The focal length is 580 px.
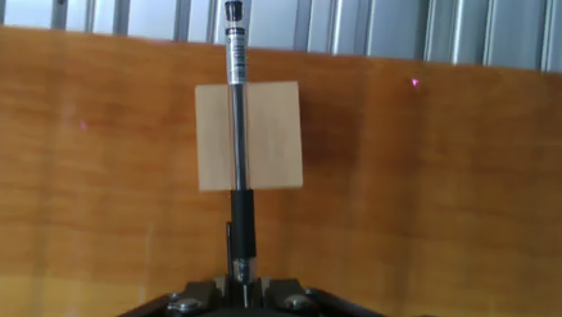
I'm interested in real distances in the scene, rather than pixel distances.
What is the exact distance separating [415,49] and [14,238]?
0.292 meters

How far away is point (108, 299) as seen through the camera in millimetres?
386

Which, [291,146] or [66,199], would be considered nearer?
[291,146]

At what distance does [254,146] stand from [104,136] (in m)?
0.112

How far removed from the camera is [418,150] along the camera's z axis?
389mm

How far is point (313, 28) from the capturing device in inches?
15.00

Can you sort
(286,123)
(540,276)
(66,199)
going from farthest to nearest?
(540,276) → (66,199) → (286,123)

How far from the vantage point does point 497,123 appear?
15.35 inches

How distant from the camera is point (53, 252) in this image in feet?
1.248

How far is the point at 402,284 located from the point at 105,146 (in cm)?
21.7

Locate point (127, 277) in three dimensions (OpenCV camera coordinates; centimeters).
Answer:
(-10.2, 7.9, 38.5)

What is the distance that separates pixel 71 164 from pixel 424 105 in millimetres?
235

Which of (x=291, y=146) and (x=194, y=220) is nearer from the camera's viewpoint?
(x=291, y=146)

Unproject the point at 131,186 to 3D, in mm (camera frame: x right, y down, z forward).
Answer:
(-99, 19, 379)

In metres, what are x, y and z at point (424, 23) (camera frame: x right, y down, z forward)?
(0.095, -0.089, 0.385)

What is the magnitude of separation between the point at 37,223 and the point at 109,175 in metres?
0.057

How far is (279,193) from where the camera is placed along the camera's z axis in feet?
1.266

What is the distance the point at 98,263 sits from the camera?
383mm

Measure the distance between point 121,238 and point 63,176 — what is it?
0.182ft

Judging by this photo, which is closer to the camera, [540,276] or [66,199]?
[66,199]

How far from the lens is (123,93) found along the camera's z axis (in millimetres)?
373

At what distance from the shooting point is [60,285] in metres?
0.383

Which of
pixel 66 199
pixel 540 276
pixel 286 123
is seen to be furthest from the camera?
pixel 540 276
